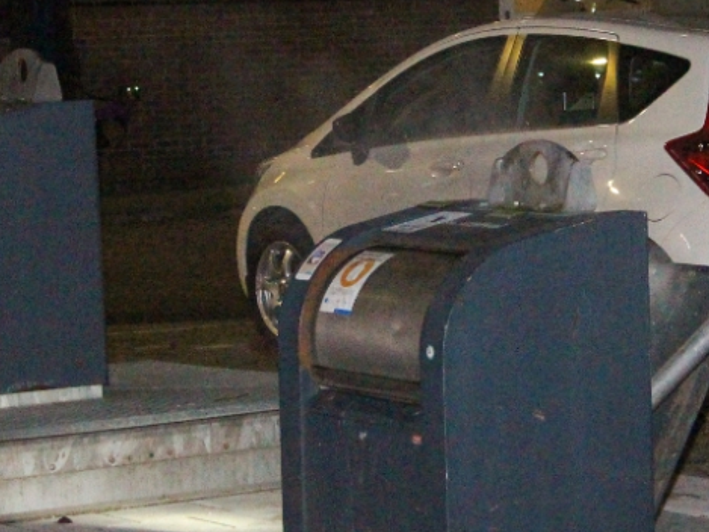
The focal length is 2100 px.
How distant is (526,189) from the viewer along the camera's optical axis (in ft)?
19.7

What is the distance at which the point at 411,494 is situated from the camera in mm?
5728

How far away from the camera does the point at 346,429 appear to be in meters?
5.94

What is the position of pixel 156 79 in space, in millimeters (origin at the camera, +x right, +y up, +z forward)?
(-1996, 1885, 21304)

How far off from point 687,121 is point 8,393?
3.06 metres

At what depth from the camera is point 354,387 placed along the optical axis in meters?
5.98

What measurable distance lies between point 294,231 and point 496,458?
5289 mm

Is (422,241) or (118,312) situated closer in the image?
(422,241)

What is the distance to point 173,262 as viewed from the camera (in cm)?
1581

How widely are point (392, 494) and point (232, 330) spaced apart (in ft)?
19.7

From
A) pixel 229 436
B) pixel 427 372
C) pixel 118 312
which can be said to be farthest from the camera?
pixel 118 312

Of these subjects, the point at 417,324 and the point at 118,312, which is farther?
the point at 118,312

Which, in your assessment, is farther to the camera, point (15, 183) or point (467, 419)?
point (15, 183)

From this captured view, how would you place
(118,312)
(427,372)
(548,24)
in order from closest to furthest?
(427,372) → (548,24) → (118,312)

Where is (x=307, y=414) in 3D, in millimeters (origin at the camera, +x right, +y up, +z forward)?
(-135, -430, 6106)

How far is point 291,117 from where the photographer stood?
21967 millimetres

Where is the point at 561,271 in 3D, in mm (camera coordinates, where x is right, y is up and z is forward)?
(562, -15, 5696)

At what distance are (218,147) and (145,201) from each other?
196 centimetres

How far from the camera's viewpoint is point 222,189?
67.9 ft

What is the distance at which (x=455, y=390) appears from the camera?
5560 millimetres

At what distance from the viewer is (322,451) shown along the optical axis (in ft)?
19.9

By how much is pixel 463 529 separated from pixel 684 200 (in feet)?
11.6

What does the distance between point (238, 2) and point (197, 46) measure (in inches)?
25.4
